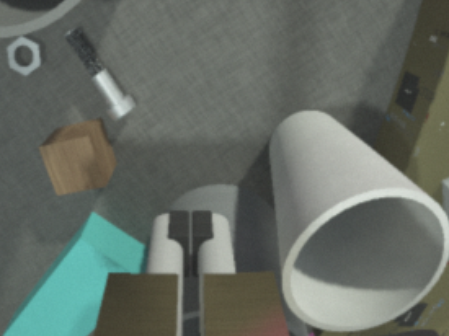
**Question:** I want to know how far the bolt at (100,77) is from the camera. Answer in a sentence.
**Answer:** The bolt at (100,77) sits about 0.209 metres away.

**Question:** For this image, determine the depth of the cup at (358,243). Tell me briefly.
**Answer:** Approximately 0.193 metres.

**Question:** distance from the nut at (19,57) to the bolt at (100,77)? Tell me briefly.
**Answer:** 0.052 metres or so.

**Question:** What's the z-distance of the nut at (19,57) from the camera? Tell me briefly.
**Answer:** Maybe 0.210 metres.

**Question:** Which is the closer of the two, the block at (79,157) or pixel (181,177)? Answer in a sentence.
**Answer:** The block at (79,157) sits closer.

